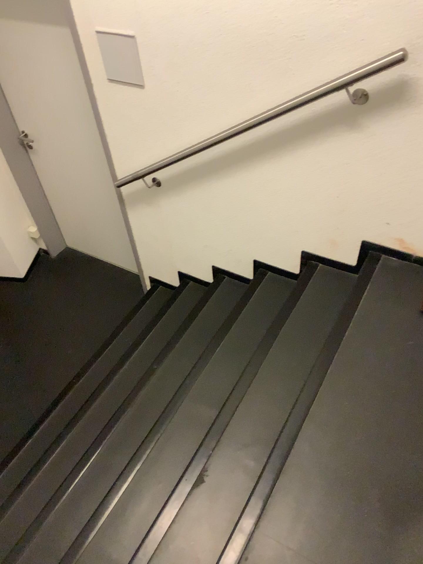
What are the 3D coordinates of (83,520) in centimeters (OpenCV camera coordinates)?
(-50, 97, 185)

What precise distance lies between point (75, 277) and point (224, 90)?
2133mm

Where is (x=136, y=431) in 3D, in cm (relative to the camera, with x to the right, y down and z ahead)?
(-33, 70, 209)

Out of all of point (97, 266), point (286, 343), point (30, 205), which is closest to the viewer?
point (286, 343)

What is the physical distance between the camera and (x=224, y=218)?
2.42 m

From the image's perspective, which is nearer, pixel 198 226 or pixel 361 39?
pixel 361 39

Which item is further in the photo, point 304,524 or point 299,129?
point 299,129

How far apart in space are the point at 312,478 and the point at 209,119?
1.48 meters

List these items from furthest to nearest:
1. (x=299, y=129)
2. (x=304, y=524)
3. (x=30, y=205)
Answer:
(x=30, y=205) → (x=299, y=129) → (x=304, y=524)

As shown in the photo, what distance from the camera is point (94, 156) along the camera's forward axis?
112 inches

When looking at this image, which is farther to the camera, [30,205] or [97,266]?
[97,266]

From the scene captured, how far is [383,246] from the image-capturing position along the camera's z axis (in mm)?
2018

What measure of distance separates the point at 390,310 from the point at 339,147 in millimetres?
666

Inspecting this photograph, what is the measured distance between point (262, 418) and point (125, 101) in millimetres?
1558

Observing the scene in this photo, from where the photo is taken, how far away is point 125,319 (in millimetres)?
3115

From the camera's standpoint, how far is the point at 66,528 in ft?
6.07

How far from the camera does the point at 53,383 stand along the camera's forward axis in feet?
9.46

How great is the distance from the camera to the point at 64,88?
2.58 meters

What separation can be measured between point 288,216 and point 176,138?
0.65m

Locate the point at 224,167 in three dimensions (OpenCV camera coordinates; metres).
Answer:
(0.07, -0.51, 2.20)

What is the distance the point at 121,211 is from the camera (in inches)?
112

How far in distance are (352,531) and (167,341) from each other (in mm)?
1458

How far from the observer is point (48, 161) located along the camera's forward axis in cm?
315
